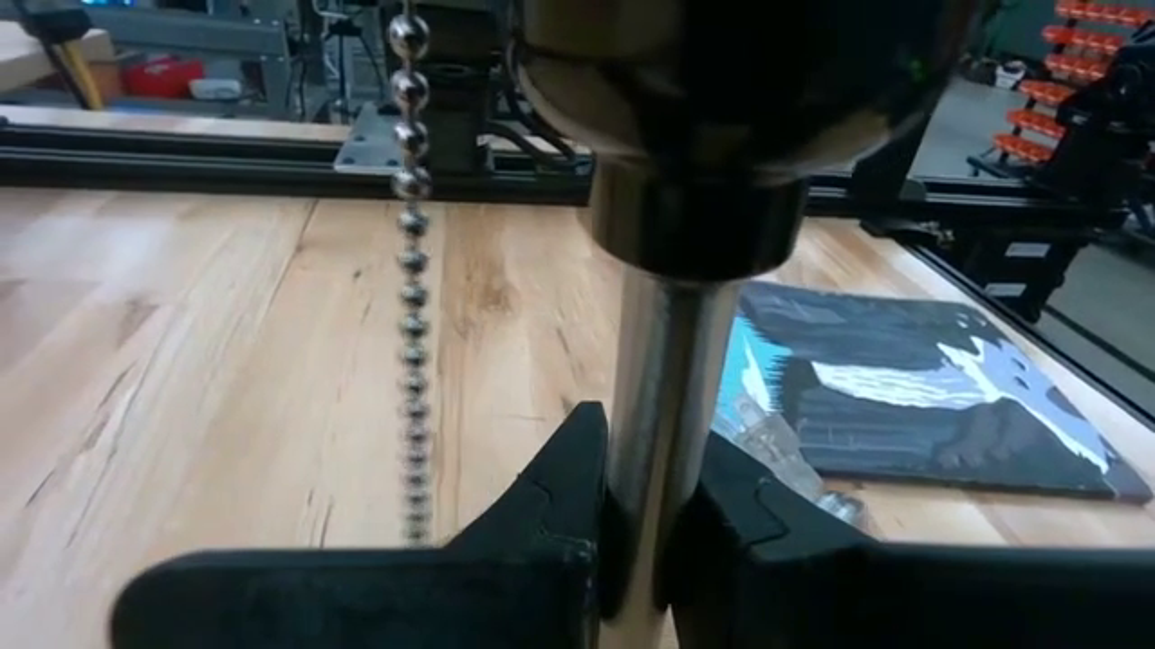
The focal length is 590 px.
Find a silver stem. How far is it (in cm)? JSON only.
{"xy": [675, 314], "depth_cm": 6.3}
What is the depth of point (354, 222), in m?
0.39
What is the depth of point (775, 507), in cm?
6.6
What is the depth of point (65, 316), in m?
0.28
